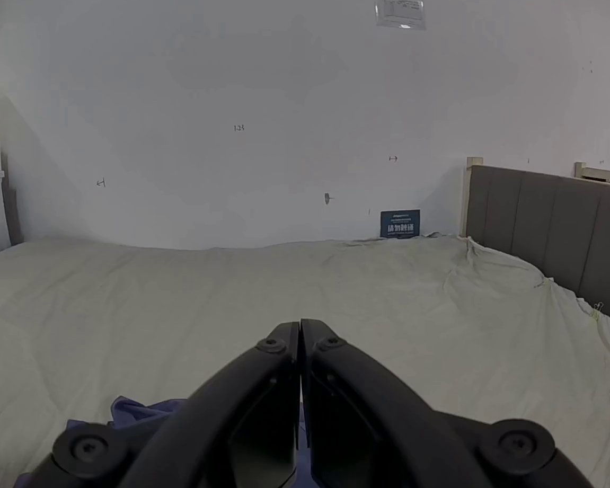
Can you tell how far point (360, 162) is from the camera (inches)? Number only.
45.1
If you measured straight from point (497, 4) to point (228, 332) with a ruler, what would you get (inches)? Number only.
68.0
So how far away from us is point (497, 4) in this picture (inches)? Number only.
36.3
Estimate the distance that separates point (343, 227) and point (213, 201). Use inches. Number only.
21.0
